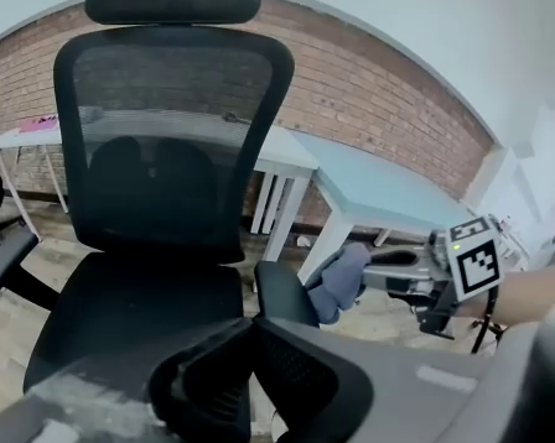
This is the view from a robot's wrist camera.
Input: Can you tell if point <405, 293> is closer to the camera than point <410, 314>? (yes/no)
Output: Yes
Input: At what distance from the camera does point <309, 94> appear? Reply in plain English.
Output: Estimated at 93.3 centimetres.
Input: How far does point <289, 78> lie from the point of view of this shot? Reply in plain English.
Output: About 32.3 centimetres from the camera.
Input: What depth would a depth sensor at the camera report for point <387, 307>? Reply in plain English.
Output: 117.2 centimetres or so.
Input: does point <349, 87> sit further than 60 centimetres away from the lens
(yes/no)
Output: Yes
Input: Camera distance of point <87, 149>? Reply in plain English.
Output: Somewhere near 26.3 centimetres.
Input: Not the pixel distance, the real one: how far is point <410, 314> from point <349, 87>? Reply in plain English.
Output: About 155.0 centimetres, straight-line.
